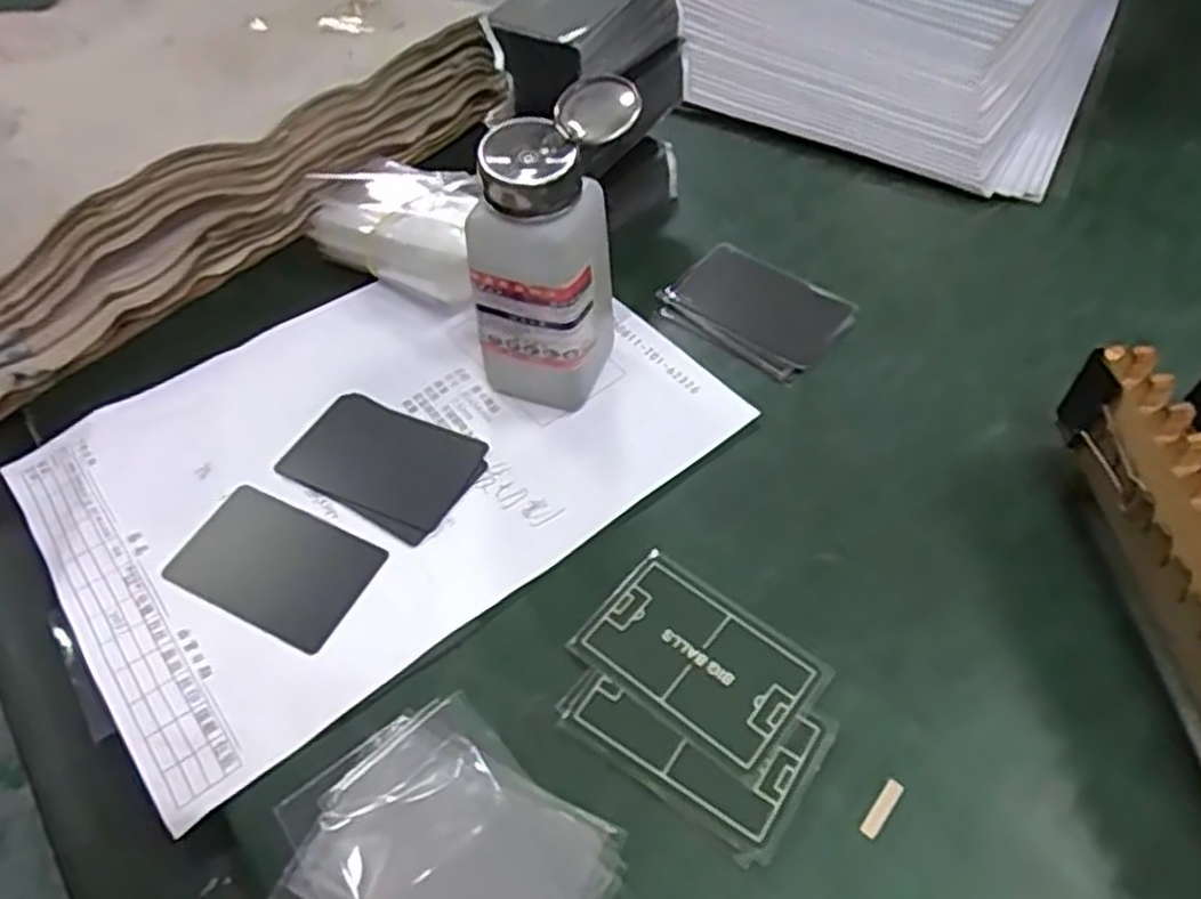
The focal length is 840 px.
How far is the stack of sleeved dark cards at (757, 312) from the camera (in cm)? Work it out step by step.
Endpoints: (686, 269), (828, 349)
True size ~ 8.8 cm
Apparent size = sqrt((828 - 686)**2 + (349 - 269)**2) = 163 px
Depth = focal length * true size / apparent size = 840 * 8.8 / 163 = 45.3 cm
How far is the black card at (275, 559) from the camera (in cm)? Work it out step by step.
Endpoints: (201, 526), (353, 605)
True size ~ 7.5 cm
Apparent size = sqrt((353 - 201)**2 + (605 - 526)**2) = 171 px
Depth = focal length * true size / apparent size = 840 * 7.5 / 171 = 36.8 cm
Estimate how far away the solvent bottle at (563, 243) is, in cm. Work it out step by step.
Endpoints: (587, 78), (548, 407)
True size ~ 14.9 cm
Apparent size = sqrt((587 - 548)**2 + (407 - 78)**2) = 331 px
Depth = focal length * true size / apparent size = 840 * 14.9 / 331 = 37.8 cm
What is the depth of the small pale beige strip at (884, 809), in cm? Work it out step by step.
Endpoints: (899, 781), (865, 837)
True size ~ 2.3 cm
Apparent size = sqrt((899 - 865)**2 + (837 - 781)**2) = 66 px
Depth = focal length * true size / apparent size = 840 * 2.3 / 66 = 29.3 cm
